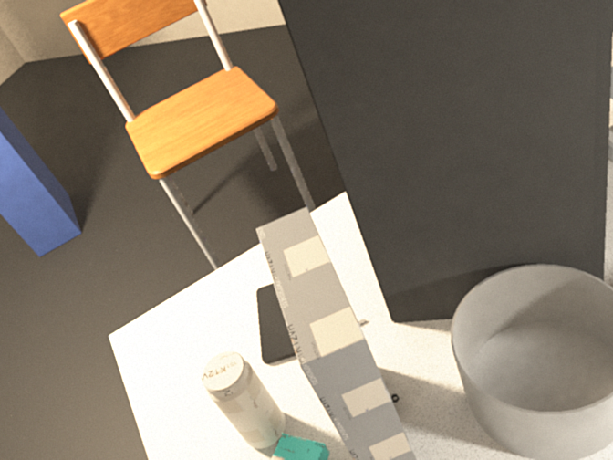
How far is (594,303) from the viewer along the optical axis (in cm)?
71.2

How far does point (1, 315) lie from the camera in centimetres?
226.7

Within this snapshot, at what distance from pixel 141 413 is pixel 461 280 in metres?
0.511

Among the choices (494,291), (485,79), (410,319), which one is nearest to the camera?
(485,79)

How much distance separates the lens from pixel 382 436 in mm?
588

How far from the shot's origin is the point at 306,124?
8.372ft

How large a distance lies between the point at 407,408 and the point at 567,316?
0.240m

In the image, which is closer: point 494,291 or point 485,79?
point 485,79

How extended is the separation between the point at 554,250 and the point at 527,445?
0.760 feet

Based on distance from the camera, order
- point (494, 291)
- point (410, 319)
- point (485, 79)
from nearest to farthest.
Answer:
1. point (485, 79)
2. point (494, 291)
3. point (410, 319)

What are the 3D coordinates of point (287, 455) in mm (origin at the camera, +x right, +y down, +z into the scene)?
(-23, 283, 747)

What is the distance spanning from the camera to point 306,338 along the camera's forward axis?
50.5cm

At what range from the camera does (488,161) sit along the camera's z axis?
64.0 cm

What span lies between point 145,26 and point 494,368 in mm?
1597

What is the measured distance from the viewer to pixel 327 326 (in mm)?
507

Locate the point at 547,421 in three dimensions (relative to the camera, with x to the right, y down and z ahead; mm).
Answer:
(246, 195, 600)

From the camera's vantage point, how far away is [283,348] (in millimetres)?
893

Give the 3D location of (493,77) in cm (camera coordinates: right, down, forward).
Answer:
(18.0, -14.7, 56.9)

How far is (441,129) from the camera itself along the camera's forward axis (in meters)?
0.619

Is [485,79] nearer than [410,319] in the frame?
Yes

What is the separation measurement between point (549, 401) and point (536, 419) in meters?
0.125

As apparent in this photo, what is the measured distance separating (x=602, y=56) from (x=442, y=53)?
0.477 ft
